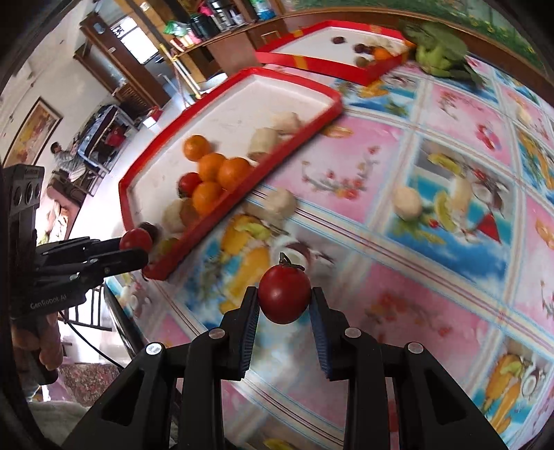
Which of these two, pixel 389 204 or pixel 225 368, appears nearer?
pixel 225 368

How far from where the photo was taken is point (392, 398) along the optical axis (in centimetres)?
10.9

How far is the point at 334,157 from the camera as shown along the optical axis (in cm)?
20.1

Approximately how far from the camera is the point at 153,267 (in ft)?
0.61

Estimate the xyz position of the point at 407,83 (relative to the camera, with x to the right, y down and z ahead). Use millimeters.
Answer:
(184, -228, 210)

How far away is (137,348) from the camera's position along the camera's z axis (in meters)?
0.18

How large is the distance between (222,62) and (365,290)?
5.776 ft

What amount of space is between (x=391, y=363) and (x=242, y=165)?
19.2cm

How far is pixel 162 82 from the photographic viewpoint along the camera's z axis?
2.43 metres

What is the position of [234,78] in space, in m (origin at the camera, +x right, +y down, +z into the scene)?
(-0.080, -0.269, 0.279)

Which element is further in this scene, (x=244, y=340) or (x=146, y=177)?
(x=146, y=177)

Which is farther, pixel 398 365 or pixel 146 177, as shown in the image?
pixel 146 177

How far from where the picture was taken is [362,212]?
172mm

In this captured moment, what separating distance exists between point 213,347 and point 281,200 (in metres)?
0.13

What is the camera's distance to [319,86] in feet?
0.69

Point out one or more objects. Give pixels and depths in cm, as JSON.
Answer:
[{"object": "stemmed tomato", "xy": [284, 297], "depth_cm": 10.6}]

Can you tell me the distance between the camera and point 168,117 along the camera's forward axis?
7.450 feet

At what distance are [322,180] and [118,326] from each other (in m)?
0.32
